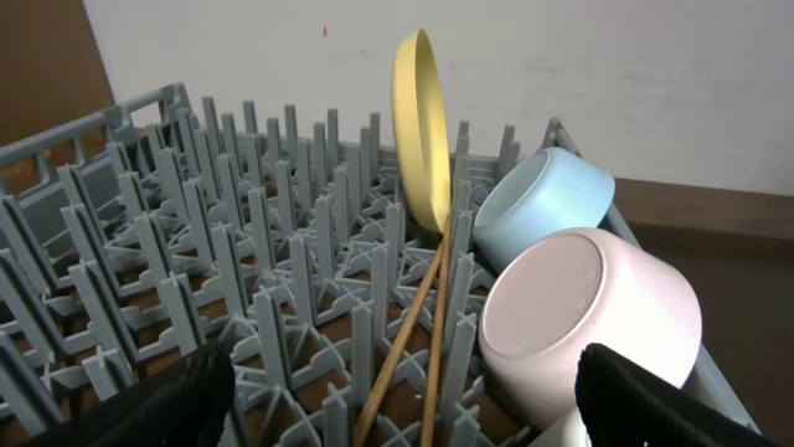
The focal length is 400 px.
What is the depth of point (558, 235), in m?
0.242
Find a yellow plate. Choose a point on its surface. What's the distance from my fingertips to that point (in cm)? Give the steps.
Where the fingertips would meet: pixel (396, 367), depth ≈ 9.5 cm
Yellow plate: pixel (423, 194), depth ≈ 31.6 cm
Forward = object depth - fingertip depth = 31.6 - 9.5 = 22.1 cm
Right of the fingertips ≈ 1.9 cm
Down from the fingertips ≈ -5.7 cm
Total distance = √(forward² + right² + down²) = √(22.1² + 1.9² + (-5.7)²) = 22.9 cm
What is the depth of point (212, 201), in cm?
44.1
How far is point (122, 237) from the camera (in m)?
0.368
